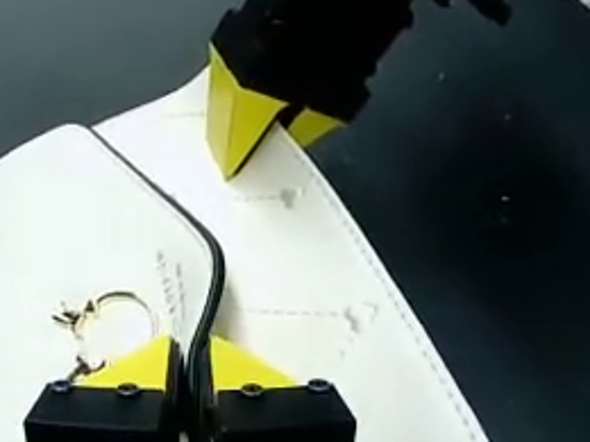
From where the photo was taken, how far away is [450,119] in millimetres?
219

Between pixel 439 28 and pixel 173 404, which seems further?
pixel 439 28

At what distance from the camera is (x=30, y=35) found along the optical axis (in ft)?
1.13

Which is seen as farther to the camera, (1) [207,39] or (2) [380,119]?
(1) [207,39]

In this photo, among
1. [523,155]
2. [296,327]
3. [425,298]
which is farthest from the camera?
[523,155]

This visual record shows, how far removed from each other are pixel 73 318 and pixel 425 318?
4.68 inches

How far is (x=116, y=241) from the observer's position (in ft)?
0.49

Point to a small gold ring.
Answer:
(98,311)

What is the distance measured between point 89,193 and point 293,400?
11.1 cm

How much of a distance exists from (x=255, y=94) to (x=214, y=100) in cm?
1.9

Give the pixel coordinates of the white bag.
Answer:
(361, 316)

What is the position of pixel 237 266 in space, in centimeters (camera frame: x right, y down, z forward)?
(-1.8, 1.4, 14.7)

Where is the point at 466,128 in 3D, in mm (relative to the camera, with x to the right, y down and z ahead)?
(82, -41, 214)

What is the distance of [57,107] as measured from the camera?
0.889ft

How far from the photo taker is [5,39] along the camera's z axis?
0.35 m

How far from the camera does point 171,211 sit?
0.505 feet

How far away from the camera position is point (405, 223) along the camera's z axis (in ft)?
0.63

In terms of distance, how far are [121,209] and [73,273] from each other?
2.8cm

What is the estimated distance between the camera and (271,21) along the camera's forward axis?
0.14 meters
